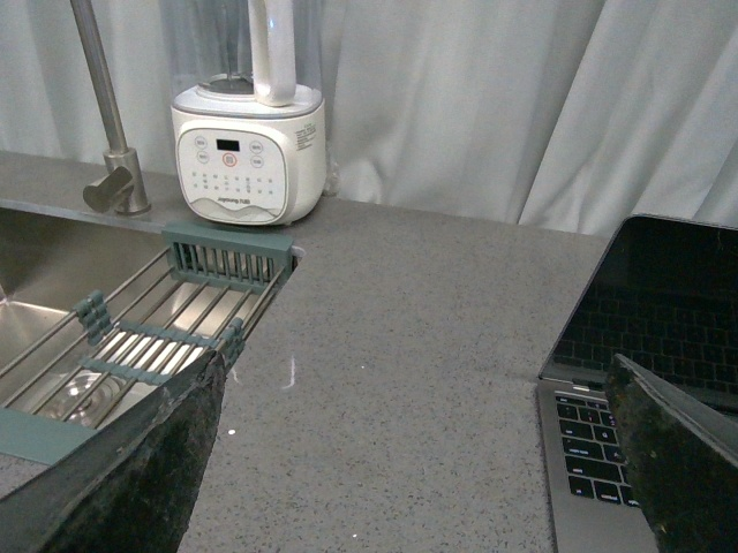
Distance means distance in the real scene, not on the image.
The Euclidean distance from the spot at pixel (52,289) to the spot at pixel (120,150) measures 32 cm.
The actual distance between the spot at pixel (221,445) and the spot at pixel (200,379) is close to 33 cm.
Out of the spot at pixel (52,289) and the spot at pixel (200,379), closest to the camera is the spot at pixel (200,379).
